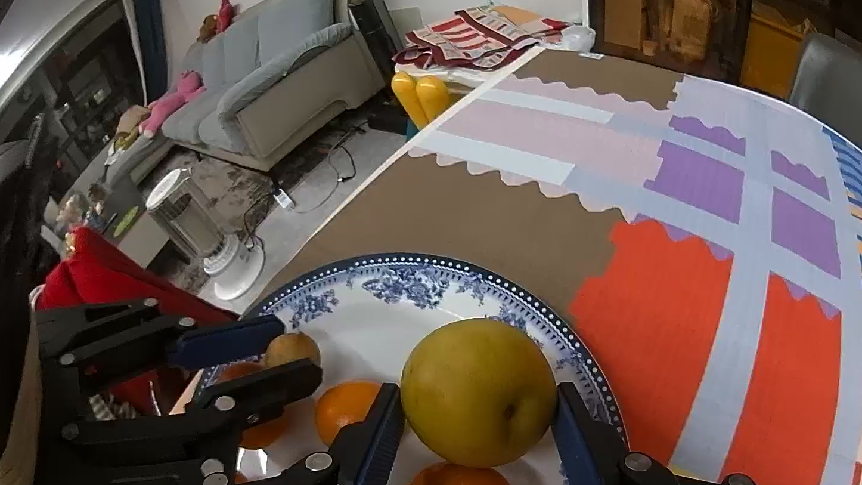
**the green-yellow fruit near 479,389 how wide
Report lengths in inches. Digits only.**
1.9

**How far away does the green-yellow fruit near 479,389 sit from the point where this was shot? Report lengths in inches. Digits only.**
4.0

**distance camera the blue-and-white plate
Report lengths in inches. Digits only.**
7.0

